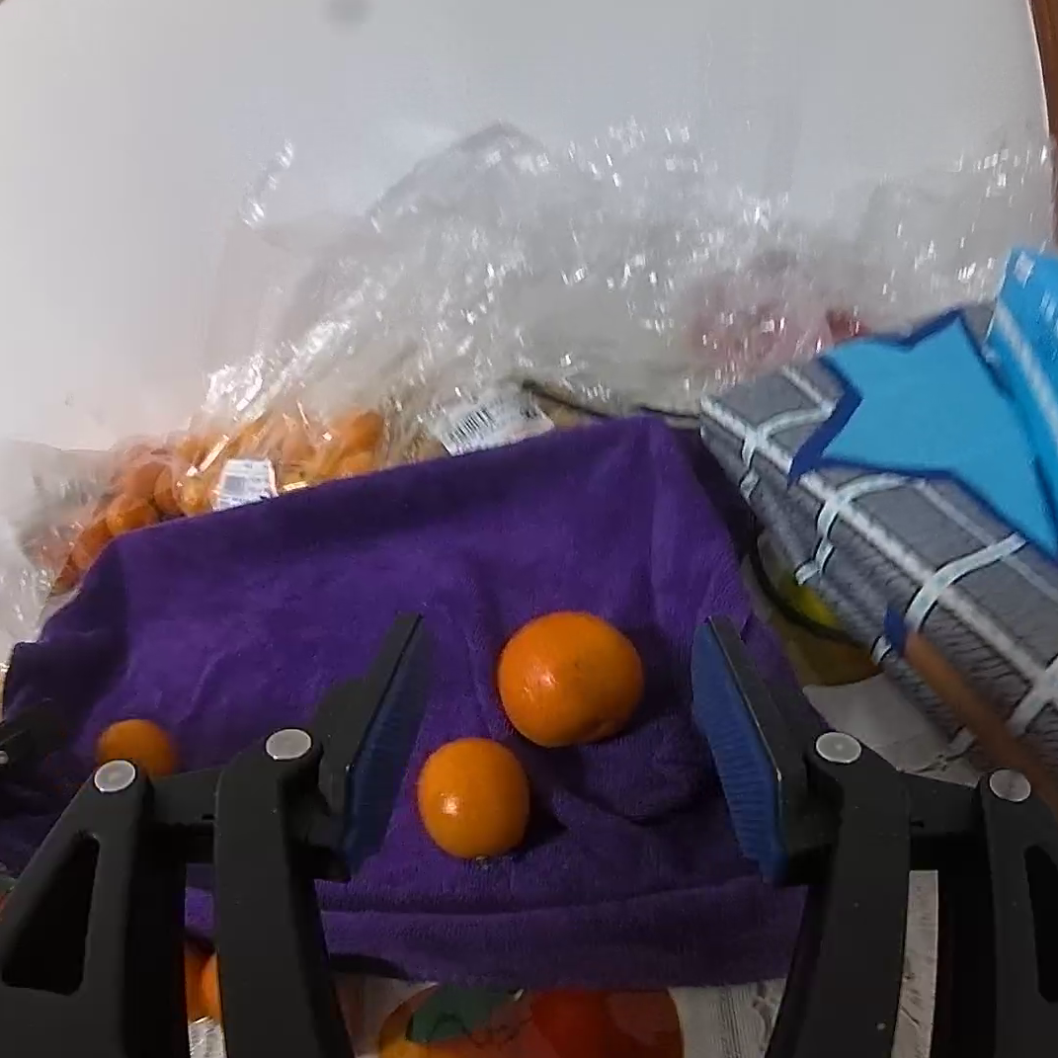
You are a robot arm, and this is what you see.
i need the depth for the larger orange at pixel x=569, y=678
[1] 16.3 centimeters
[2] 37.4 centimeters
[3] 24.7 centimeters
[1] 16.3 centimeters
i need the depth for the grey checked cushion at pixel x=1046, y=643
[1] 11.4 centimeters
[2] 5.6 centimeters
[1] 11.4 centimeters
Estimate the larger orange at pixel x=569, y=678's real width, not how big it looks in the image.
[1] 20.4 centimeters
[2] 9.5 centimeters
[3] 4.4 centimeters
[3] 4.4 centimeters
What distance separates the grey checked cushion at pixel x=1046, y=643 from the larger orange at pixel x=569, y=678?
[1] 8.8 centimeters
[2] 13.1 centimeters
[2] 13.1 centimeters
